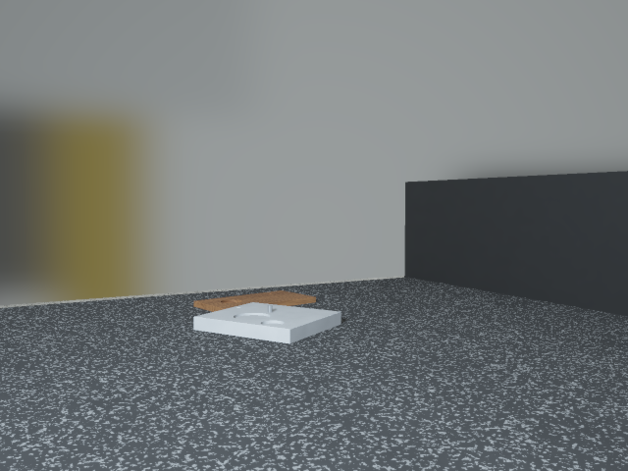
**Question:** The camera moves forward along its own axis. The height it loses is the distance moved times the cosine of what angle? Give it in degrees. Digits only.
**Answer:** 87

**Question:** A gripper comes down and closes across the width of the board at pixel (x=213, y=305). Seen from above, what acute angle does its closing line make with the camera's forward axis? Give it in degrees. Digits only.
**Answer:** 40

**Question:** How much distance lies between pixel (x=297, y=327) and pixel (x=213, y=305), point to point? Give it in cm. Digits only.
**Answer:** 25

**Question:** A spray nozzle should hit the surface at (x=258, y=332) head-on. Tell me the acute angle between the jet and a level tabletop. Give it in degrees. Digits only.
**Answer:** 0

